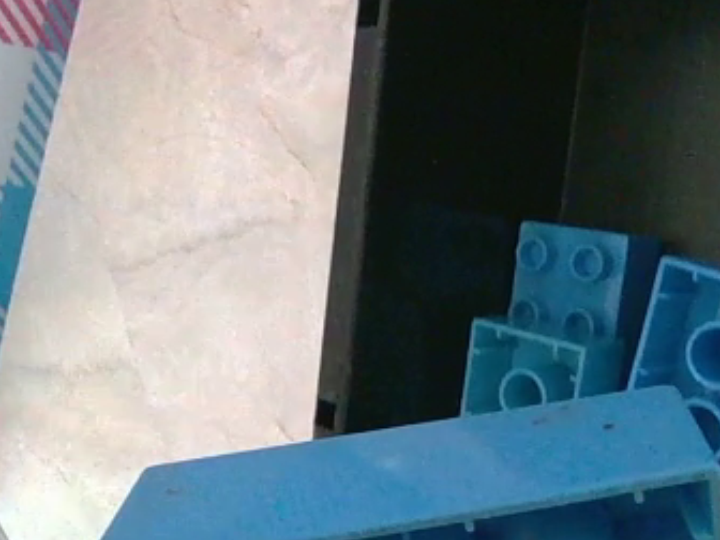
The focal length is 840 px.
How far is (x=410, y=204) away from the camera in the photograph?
0.19m

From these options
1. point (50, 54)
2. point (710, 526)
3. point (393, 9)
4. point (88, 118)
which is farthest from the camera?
point (50, 54)

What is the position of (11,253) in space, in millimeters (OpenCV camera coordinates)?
(-226, -10, 561)

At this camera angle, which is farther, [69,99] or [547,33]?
[69,99]

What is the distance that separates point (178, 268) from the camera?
0.38 metres

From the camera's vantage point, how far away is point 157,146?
38.7cm

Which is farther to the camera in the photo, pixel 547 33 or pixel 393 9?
pixel 547 33

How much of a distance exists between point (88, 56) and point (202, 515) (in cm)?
38.4

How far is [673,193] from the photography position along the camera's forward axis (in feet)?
0.69

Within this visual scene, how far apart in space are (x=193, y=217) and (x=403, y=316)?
0.630 ft

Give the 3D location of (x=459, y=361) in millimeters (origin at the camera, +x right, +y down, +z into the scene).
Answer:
(26, 23, 213)

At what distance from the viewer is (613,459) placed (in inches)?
3.22

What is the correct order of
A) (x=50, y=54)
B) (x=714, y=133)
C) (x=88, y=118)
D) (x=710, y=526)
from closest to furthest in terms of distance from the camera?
1. (x=710, y=526)
2. (x=714, y=133)
3. (x=88, y=118)
4. (x=50, y=54)

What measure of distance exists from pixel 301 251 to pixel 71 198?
0.593ft

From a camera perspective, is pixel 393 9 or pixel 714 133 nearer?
pixel 393 9

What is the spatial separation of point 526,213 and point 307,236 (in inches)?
4.44

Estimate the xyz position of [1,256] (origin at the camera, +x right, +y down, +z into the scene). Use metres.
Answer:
(-0.231, -0.009, 0.557)

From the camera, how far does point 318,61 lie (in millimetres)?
311

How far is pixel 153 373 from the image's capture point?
1.285ft

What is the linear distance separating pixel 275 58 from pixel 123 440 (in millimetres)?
200

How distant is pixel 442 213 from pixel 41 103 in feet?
1.29

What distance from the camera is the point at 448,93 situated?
0.20 metres

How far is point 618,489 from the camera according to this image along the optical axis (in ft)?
0.25
